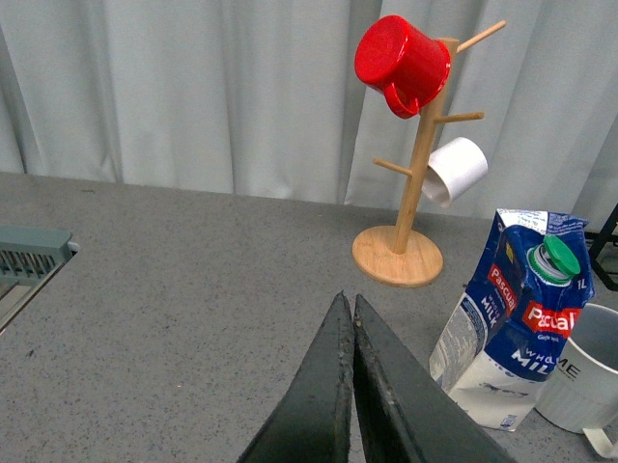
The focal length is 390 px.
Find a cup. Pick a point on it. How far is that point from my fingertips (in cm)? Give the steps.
Where the fingertips would meet: at (342, 318), depth ≈ 10.2 cm
Cup: at (402, 63), depth ≈ 35.0 cm
Forward = object depth − fingertip depth = 35.0 − 10.2 = 24.8 cm
Right of the fingertips ≈ 7.6 cm
Down from the fingertips ≈ -18.1 cm
Distance = √(forward² + right² + down²) = √(24.8² + 7.6² + (-18.1)²) = 31.6 cm
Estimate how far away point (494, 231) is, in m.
0.300
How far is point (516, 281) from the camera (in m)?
0.271
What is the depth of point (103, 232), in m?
0.571
